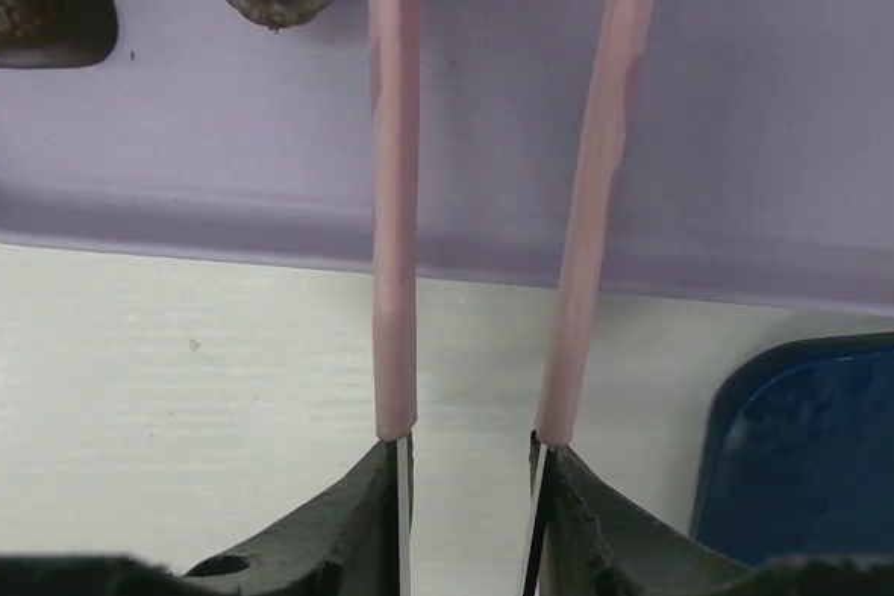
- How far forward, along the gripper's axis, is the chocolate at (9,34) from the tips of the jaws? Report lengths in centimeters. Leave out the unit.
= 2.7
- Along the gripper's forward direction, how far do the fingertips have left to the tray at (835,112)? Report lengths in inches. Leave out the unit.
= 1.7
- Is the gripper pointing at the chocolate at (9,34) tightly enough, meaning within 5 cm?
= No.
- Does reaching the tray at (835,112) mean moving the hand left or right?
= right
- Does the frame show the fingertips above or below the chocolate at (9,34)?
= Below.
